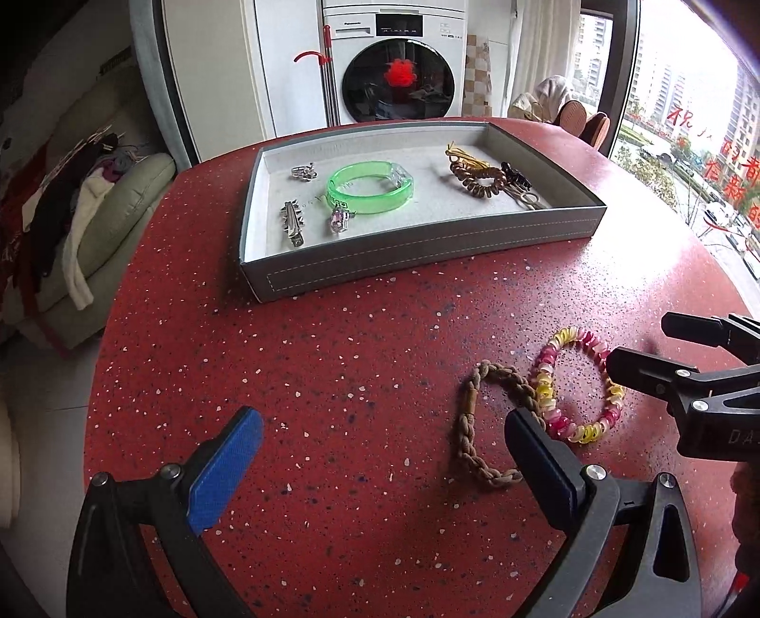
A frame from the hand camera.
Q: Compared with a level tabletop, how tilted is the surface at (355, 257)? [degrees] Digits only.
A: 86
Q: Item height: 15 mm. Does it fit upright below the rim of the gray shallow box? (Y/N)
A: Y
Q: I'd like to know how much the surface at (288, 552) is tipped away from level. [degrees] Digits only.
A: 0
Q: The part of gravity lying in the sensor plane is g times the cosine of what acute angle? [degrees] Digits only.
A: 52
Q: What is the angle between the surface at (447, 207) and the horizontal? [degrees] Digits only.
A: 1
